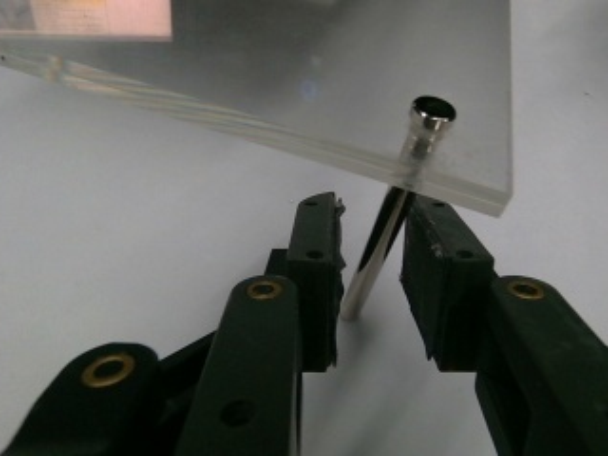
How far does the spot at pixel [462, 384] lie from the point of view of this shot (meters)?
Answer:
0.111m
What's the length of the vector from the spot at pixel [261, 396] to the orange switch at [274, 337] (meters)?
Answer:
I don't see any orange switch in this image.
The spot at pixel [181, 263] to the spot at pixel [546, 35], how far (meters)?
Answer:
0.216m
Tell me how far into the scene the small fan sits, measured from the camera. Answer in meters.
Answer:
No small fan in view, so I can't say.
